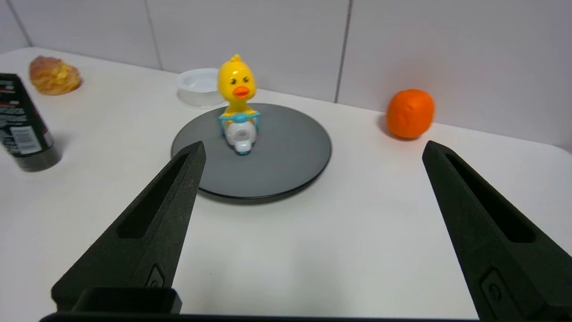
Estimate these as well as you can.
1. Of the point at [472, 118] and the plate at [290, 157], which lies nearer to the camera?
Pretty sure it's the plate at [290, 157].
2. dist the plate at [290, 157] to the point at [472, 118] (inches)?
Best guess: 13.5 in.
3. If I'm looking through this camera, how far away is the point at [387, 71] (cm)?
Its depth is about 51.5 cm.
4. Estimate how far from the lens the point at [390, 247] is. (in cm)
Around 32.1 cm.
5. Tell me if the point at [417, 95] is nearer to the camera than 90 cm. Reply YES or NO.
YES
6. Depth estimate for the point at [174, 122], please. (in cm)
I'd estimate 51.6 cm.
